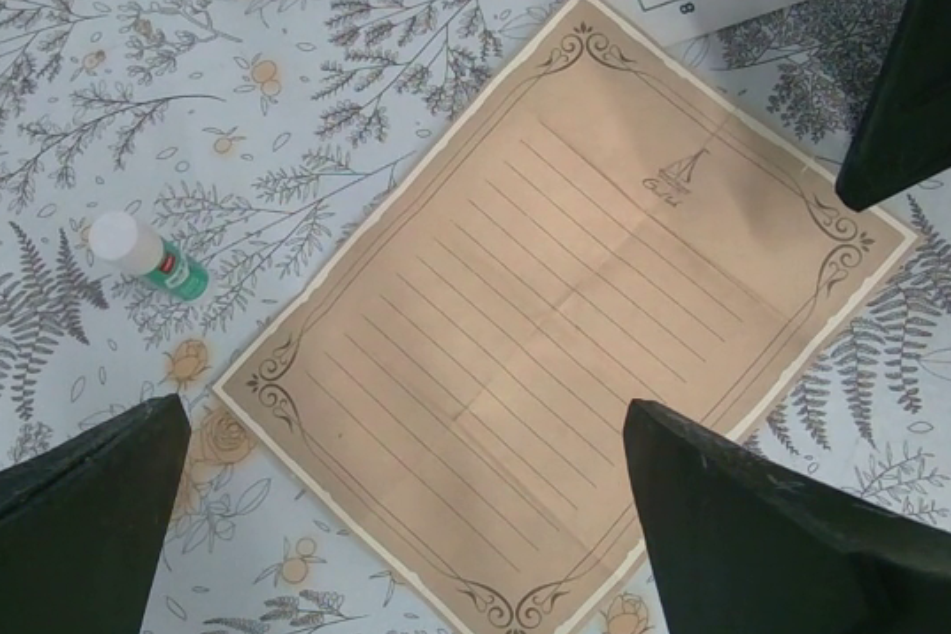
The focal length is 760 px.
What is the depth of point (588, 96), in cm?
35.1
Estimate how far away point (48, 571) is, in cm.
9.5
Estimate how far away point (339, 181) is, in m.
0.360
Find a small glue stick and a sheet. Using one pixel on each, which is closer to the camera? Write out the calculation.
Small glue stick: pixel (126, 243), depth ≈ 27.9 cm
Sheet: pixel (611, 255), depth ≈ 33.6 cm
Depths: 27.9 < 33.6
Closer to the camera: small glue stick
